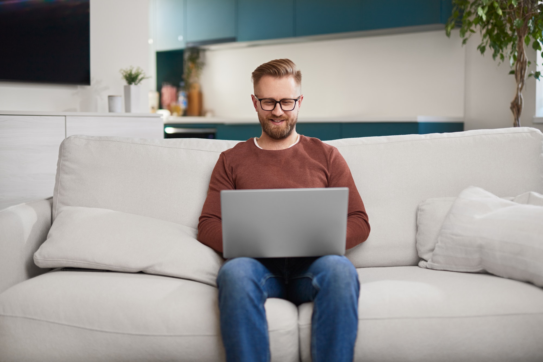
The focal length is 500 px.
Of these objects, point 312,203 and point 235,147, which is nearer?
point 312,203

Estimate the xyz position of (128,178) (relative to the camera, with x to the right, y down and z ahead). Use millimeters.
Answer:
(-559, -10, 1946)

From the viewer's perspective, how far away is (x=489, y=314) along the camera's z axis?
1442 millimetres

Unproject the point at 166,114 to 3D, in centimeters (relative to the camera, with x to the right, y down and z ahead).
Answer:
(-122, -78, 580)

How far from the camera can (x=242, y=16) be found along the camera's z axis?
5.14 meters

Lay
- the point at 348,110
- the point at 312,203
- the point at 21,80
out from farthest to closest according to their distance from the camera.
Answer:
1. the point at 348,110
2. the point at 21,80
3. the point at 312,203

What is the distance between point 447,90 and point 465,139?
104 inches

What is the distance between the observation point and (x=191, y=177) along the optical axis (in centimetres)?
195

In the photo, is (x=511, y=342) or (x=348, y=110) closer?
(x=511, y=342)

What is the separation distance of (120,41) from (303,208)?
3251mm

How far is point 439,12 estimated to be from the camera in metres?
4.06

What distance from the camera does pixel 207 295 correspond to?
1.50m

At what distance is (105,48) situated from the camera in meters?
4.01

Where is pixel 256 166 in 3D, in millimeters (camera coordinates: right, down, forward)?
(-53, -51, 1781)

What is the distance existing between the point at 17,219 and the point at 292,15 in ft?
12.2

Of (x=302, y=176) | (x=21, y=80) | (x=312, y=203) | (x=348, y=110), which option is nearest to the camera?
(x=312, y=203)

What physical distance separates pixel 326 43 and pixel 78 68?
2.39 metres

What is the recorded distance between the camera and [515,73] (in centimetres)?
338

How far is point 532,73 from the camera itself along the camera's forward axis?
11.1 feet

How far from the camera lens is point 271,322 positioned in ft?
4.61

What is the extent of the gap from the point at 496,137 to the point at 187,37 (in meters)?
4.30

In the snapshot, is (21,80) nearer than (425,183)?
No

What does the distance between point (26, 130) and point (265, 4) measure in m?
2.72
